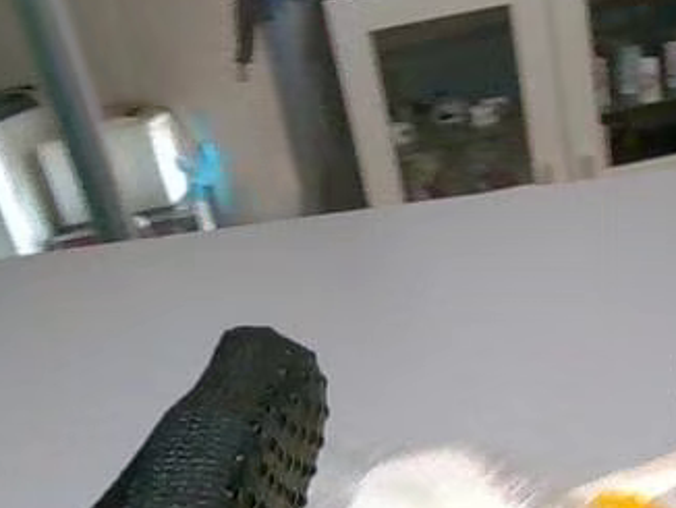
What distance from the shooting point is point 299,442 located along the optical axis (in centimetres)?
9.4

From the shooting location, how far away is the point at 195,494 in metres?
0.068

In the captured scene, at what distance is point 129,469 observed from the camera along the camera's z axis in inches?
2.82

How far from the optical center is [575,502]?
23.1 centimetres

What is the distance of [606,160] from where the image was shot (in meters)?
1.286
